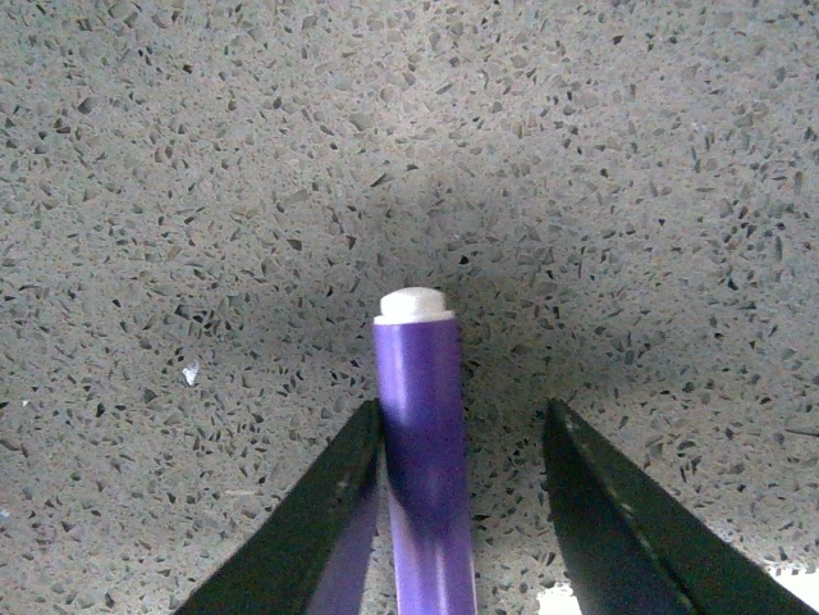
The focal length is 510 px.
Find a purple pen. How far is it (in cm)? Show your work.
Location: (416, 329)
Opposite edges: (386, 455), (463, 449)
Apparent span = sqrt((463 - 386)^2 + (455 - 449)^2) = 77 px
True span: about 1.4 cm
Depth = focal length * true span / apparent span = 510 * 1.4 / 77 = 9.3 cm
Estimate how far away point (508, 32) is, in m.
0.102
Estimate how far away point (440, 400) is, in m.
0.093
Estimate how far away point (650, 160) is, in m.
0.102
